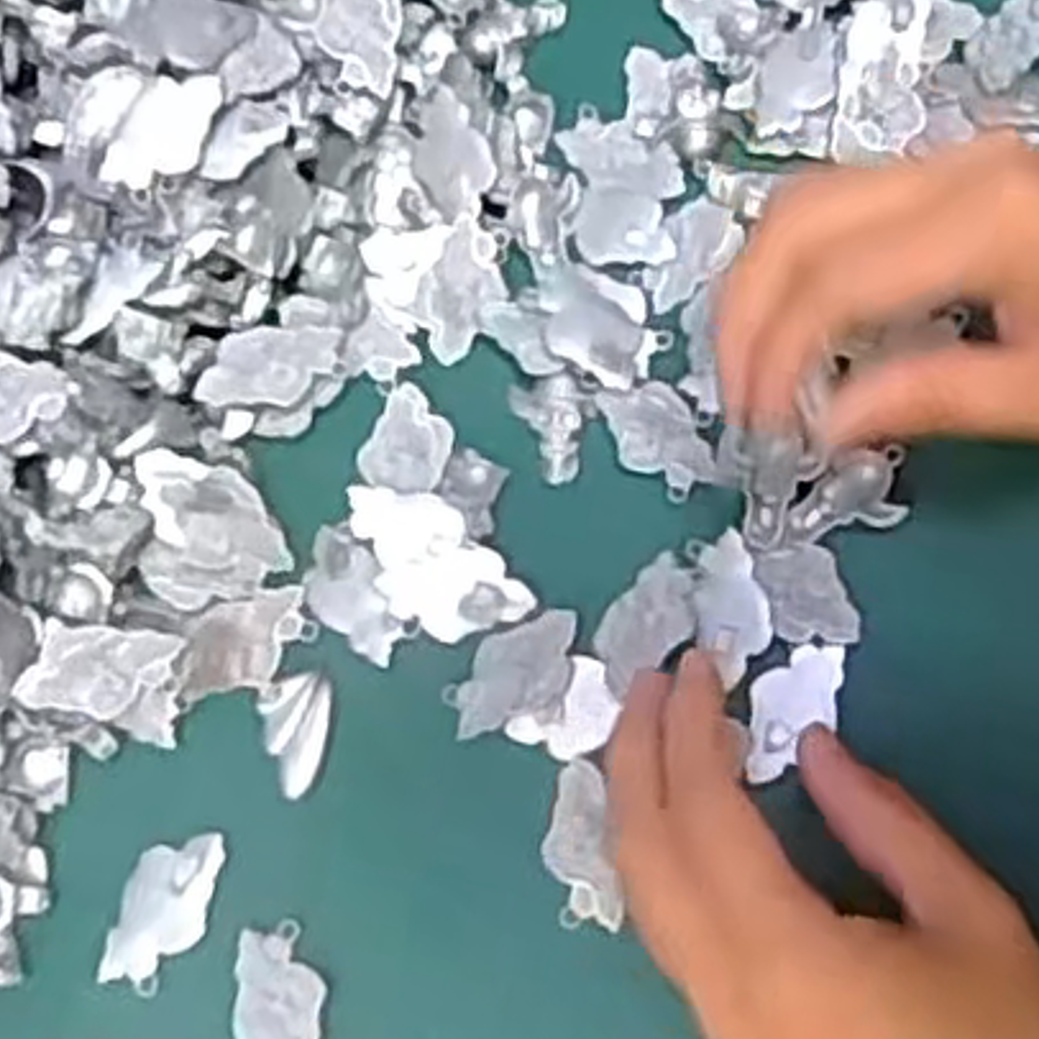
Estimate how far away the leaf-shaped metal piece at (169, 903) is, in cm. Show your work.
Opposite edges: (197, 836), (140, 992)
Physical size ≈ 4.0 cm
Size in the image = √((197 − 140)² + (992 − 836)²) = 166 px
Focal length ≈ 1620 px
Depth = focal length × physical size / size in the image = 1620 × 4.0 / 166 = 39.0 cm
